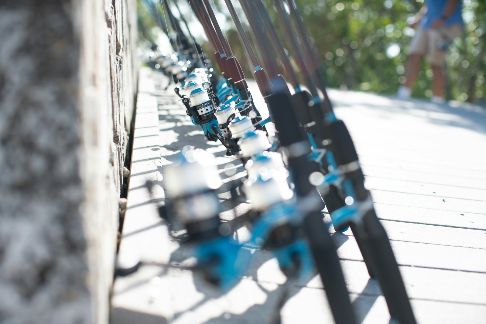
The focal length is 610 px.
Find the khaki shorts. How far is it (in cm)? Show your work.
Pixel: (431, 41)
Opposite edges: (408, 53), (462, 29)
Size in pixels = √((462 − 408)² + (53 − 29)²) = 59 px
Physical size ≈ 48.0 cm
Distance = focal length × physical size / size in pixels = 610 × 48.0 / 59 = 496.3 cm
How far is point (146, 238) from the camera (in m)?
1.398
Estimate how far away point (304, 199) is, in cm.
125.9
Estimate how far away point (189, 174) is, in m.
1.217
